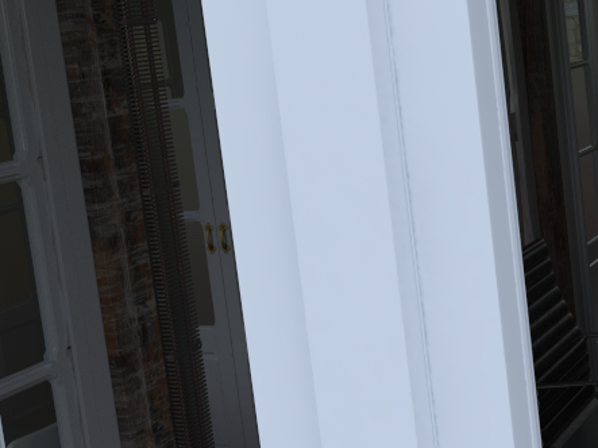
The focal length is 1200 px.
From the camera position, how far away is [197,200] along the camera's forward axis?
4.61m

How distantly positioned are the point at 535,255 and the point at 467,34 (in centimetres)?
334

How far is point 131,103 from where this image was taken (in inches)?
111

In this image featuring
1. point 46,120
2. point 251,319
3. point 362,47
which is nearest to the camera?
point 362,47

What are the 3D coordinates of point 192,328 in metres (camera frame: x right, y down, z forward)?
(-0.25, 0.25, 2.96)

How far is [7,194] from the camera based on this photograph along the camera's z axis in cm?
256

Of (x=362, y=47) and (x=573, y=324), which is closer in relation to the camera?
(x=362, y=47)

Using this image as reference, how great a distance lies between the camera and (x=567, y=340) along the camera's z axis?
397 cm

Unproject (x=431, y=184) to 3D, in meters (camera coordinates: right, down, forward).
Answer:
(0.08, -0.02, 0.71)

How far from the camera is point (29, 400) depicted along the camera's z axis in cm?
260

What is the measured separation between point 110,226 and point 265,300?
2010 millimetres

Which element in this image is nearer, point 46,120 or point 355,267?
point 355,267

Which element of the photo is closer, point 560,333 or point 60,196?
point 60,196

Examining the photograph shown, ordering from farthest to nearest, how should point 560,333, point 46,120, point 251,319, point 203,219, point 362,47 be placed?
1. point 203,219
2. point 560,333
3. point 46,120
4. point 251,319
5. point 362,47

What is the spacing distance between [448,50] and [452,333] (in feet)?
0.56

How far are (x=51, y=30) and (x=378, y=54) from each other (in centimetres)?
204

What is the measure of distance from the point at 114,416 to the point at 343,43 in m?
2.19

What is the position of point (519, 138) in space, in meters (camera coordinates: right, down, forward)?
(0.89, -0.35, 4.78)

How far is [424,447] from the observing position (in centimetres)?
74

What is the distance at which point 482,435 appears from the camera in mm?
726

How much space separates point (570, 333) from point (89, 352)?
189 cm

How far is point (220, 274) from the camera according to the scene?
460cm

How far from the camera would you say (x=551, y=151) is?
4.94 metres
